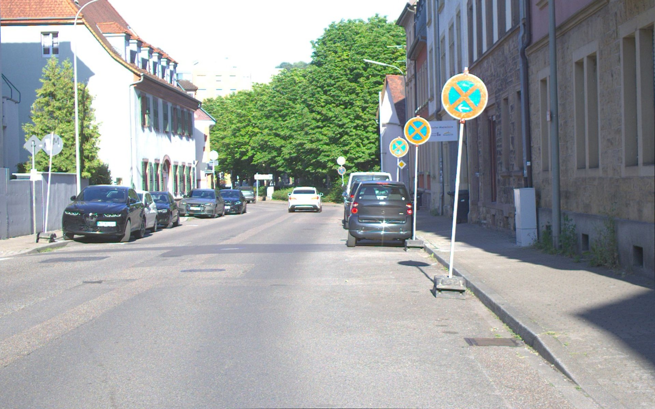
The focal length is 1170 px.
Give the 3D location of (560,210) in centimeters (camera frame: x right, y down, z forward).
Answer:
(456, 20, 2268)

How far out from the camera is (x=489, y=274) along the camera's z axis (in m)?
17.6

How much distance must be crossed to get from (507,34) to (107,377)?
21.5m

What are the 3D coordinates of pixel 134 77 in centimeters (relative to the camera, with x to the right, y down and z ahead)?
(-932, -598, 5716)

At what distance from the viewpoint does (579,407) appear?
28.2 feet

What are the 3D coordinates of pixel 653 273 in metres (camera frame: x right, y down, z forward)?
(4.41, 0.97, 15.70)

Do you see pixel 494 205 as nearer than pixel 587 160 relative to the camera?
No

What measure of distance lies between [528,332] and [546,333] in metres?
0.27

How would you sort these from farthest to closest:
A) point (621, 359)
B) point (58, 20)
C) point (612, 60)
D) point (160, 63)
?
point (160, 63) → point (58, 20) → point (612, 60) → point (621, 359)

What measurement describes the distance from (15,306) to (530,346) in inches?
301

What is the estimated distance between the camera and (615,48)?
17894 mm

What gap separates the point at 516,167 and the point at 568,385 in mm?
19166

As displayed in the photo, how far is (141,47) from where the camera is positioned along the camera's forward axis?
204ft

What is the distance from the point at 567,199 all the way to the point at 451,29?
84.6 feet

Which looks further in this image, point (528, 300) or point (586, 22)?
point (586, 22)

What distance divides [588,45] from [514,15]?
9570 millimetres

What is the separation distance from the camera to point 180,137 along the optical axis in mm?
66704

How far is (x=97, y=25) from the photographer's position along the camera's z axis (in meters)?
57.0

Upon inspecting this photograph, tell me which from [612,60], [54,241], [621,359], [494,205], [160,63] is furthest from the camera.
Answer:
[160,63]

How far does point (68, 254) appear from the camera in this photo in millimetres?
26315

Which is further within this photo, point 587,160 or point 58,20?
point 58,20

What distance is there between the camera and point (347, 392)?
30.0ft

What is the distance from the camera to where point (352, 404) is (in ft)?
28.5
